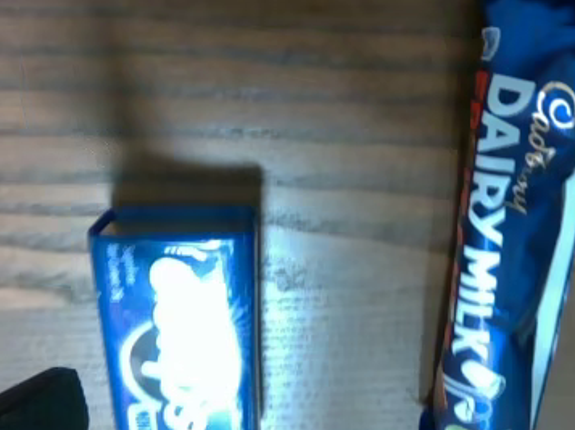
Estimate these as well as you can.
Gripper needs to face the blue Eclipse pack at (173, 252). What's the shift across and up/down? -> 36 millimeters left and 10 millimeters up
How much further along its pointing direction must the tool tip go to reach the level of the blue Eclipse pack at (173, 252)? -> 35 millimeters
